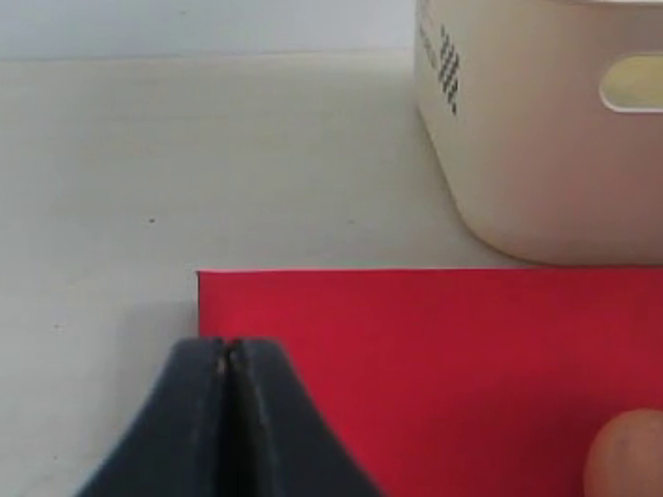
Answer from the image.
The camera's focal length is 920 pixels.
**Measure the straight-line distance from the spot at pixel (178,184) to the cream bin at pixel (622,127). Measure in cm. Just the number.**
24.6

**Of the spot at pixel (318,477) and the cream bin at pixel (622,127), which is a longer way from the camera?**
cream bin at pixel (622,127)

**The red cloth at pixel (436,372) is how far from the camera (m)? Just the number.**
0.401

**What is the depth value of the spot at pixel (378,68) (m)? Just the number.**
0.688

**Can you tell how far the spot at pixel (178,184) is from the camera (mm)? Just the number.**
537

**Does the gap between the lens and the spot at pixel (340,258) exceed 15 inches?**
yes

